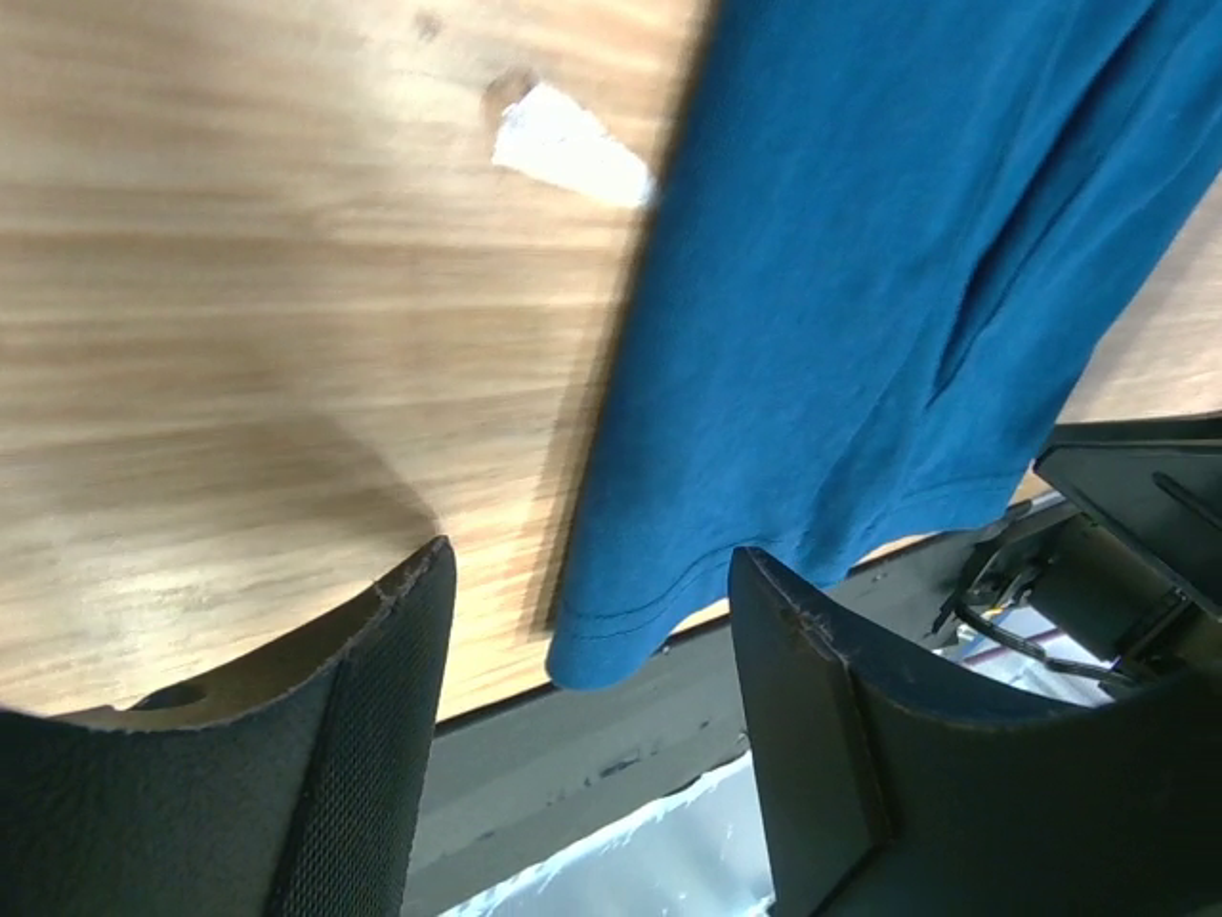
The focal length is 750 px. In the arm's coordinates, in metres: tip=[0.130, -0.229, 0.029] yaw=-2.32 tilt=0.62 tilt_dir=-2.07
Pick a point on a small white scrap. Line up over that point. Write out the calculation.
Small white scrap: pixel (569, 149)
Spot straight below the gripper: (545, 498)
Gap right in the image ≈ 0.007 m
Gap up in the image ≈ 0.072 m
Image right, in the arm's axes = (cos(yaw), sin(yaw)) = (cos(-2.32), sin(-2.32)) = (-0.681, -0.732)
Image up, in the arm's axes = (-sin(yaw), cos(yaw)) = (0.732, -0.681)
Move = gap right × image right + gap up × image up = 0.007 × (-0.681, -0.732) + 0.072 × (0.732, -0.681) = (0.048, -0.054) m
Goal = tip + move = (0.130, -0.229) + (0.048, -0.054) = (0.178, -0.283) m
Distance to move = √(0.048² + (-0.054)²) = 0.072 m
Lined up before moving (within 0.02 m)? 0.072 ≥ 0.02, so no
